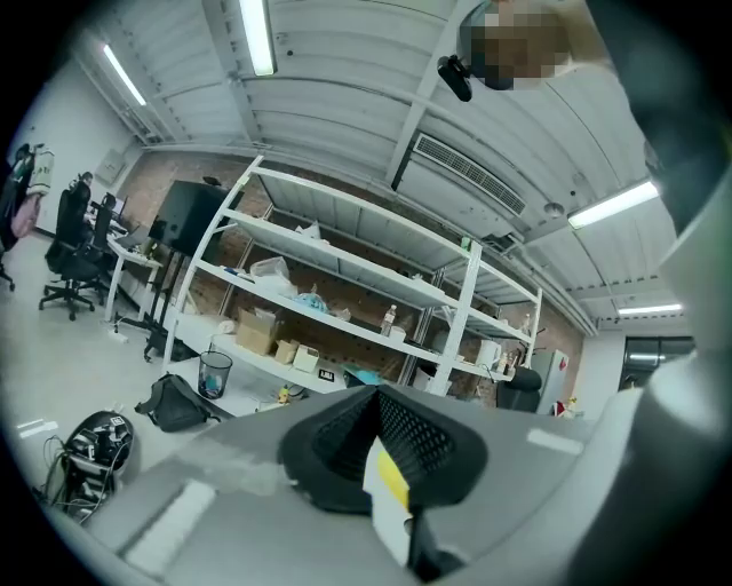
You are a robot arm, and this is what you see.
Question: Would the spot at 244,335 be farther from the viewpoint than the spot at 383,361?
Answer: No

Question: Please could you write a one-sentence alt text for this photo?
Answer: Fisheye view of a cluttered workroom with white metal shelving, seen past a grey surface in the foreground.

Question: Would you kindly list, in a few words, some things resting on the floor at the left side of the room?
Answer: Backpack, mesh bin, office chair, container of cables

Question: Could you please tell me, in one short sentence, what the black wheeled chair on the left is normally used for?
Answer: It is normally used for sitting at a desk while working.

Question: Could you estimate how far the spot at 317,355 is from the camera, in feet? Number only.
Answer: 3.7

